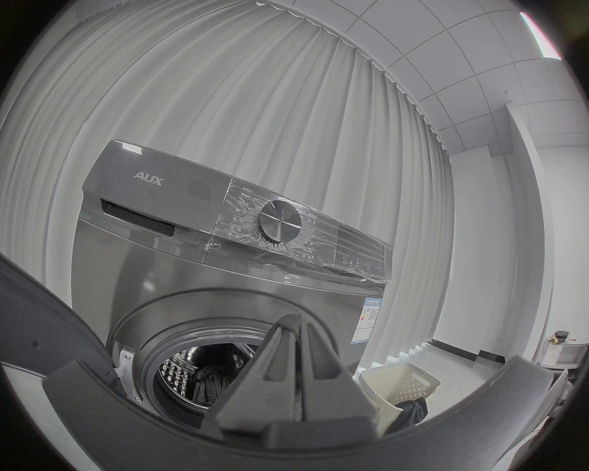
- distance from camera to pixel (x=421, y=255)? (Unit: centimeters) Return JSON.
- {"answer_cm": 114.8}
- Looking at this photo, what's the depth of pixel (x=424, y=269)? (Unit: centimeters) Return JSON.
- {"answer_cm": 118.5}
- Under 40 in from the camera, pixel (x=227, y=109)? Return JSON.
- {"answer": true}
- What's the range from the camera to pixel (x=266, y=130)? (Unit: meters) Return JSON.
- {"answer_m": 0.668}
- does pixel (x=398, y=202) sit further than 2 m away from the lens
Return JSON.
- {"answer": false}
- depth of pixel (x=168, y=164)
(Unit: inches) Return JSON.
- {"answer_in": 6.6}
